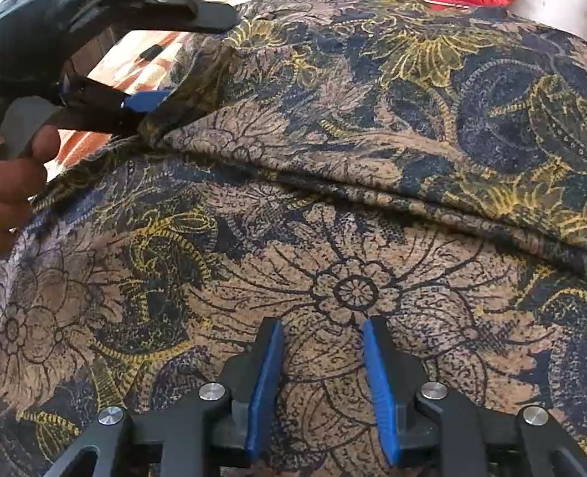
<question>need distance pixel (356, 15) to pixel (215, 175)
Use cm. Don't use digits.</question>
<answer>Sixteen centimetres</answer>
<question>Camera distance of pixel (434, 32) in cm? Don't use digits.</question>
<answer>Eighteen centimetres</answer>
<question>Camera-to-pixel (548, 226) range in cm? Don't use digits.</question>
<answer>Ten centimetres</answer>
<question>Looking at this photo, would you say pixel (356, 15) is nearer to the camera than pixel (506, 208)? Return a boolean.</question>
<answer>False</answer>
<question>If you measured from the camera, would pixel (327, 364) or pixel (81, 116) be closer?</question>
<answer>Pixel (327, 364)</answer>
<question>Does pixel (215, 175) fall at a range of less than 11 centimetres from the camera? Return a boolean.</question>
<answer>False</answer>
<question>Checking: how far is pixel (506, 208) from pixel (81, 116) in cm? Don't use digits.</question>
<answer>Twenty-six centimetres</answer>
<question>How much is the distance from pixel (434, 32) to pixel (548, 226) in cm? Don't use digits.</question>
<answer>Fifteen centimetres</answer>
